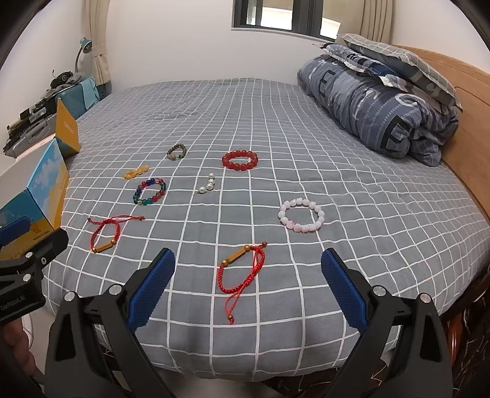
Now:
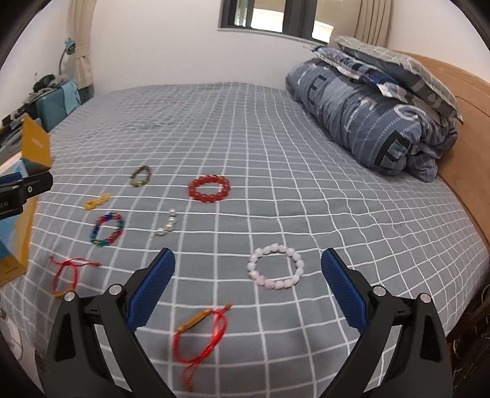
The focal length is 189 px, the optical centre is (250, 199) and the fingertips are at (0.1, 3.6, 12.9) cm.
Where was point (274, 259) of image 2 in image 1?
[299, 211]
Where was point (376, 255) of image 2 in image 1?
[384, 213]
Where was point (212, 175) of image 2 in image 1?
[242, 151]
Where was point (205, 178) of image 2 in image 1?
[236, 152]
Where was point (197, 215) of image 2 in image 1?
[232, 178]
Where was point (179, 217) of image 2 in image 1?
[217, 180]
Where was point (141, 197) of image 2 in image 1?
[179, 167]
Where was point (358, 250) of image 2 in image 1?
[368, 208]
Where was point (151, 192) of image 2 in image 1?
[188, 163]
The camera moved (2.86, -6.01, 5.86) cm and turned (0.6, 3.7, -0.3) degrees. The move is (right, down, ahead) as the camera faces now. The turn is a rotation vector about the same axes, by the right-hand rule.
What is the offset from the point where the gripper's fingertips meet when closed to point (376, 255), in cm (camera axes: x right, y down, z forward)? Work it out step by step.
Match in image 1: (384, 213)
Lens distortion: too large to triangulate
Depth ≈ 25.3 cm
Right of the camera ≈ 21.0 cm
Down from the camera ≈ 9.3 cm
From the fingertips = (right, down, depth) − fingertips = (21.0, 9.3, 25.3) − (0.1, 3.6, 12.9) = (20.9, 5.7, 12.4) cm
Between the fingers? no
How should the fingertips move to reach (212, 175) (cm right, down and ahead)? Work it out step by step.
Match in image 1: (242, 151)
Lens distortion: too large to triangulate
Depth ≈ 36.5 cm
Right of the camera ≈ -7.5 cm
Down from the camera ≈ -4.6 cm
From the fingertips = (right, down, depth) − fingertips = (-7.5, -4.6, 36.5) − (0.1, 3.6, 12.9) = (-7.6, -8.2, 23.6) cm
Between the fingers? no
